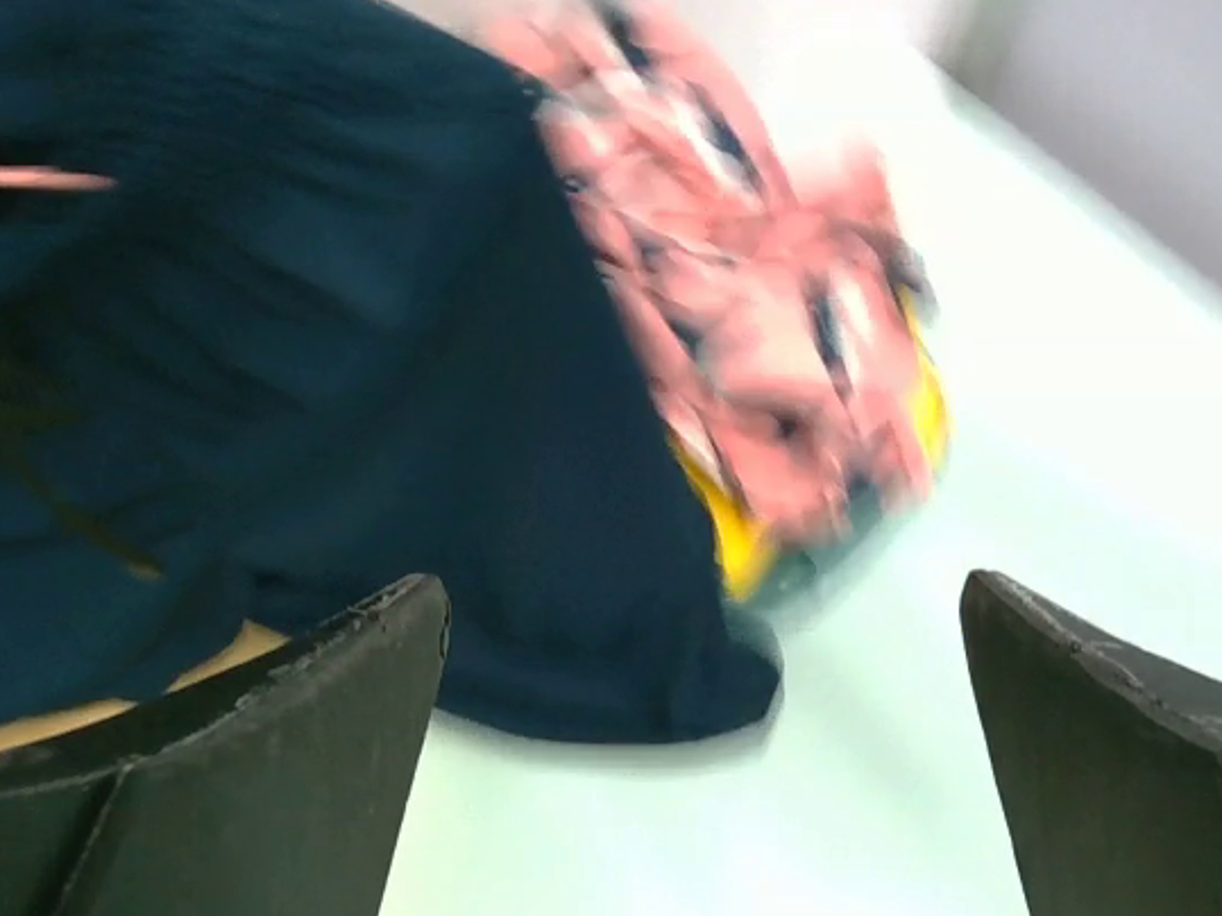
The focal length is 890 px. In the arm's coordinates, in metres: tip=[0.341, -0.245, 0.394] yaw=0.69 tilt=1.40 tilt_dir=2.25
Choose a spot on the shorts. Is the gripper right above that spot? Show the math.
Shorts: at (318, 391)
Spot straight below the gripper: (690, 869)
Error right in the image ≈ -0.129 m
Error up in the image ≈ 0.121 m
Image right, in the arm's axes = (cos(yaw), sin(yaw)) = (cos(0.69), sin(0.69)) = (0.771, 0.637)
Image up, in the arm's axes = (-sin(yaw), cos(yaw)) = (-0.637, 0.771)
Move = error right × image right + error up × image up = -0.129 × (0.771, 0.637) + 0.121 × (-0.637, 0.771) = (-0.177, 0.011) m
Goal = tip + move = (0.341, -0.245) + (-0.177, 0.011) = (0.164, -0.234) m
Distance to move = √((-0.177)² + 0.011²) = 0.177 m
Lined up (within 0.02 m)? 0.177 ≥ 0.02, so no
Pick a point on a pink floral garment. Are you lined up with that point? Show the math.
Pink floral garment: at (751, 325)
Spot straight below the gripper: (690, 869)
Error right in the image ≈ 0.025 m
Error up in the image ≈ 0.210 m
Image right, in the arm's axes = (cos(yaw), sin(yaw)) = (cos(0.69), sin(0.69)) = (0.771, 0.637)
Image up, in the arm's axes = (-sin(yaw), cos(yaw)) = (-0.637, 0.771)
Move = error right × image right + error up × image up = 0.025 × (0.771, 0.637) + 0.210 × (-0.637, 0.771) = (-0.114, 0.178) m
Goal = tip + move = (0.341, -0.245) + (-0.114, 0.178) = (0.227, -0.067) m
Distance to move = √((-0.114)² + 0.178²) = 0.211 m
Lined up (within 0.02 m)? 0.211 ≥ 0.02, so no
